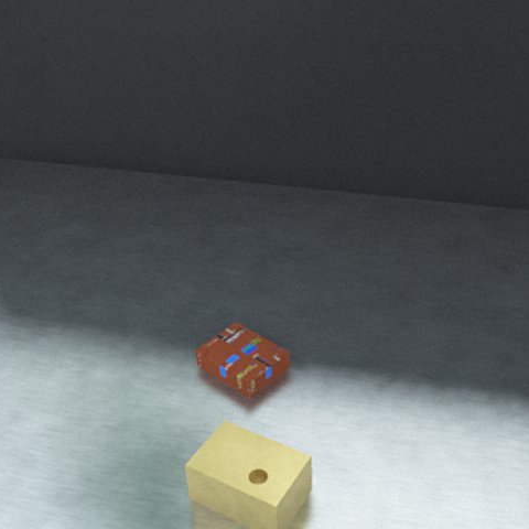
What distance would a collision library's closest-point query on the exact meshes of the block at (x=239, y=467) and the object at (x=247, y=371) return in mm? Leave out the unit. 96
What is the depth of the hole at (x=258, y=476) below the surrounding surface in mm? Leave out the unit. 12
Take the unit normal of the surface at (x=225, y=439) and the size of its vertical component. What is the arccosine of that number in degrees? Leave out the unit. 0
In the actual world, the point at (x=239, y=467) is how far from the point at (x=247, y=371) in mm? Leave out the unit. 190
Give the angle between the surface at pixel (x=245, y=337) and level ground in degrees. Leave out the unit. 0
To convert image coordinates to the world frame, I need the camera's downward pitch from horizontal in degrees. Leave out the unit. 34
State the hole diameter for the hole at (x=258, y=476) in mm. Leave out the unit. 22
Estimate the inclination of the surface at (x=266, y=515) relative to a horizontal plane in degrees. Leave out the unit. 90
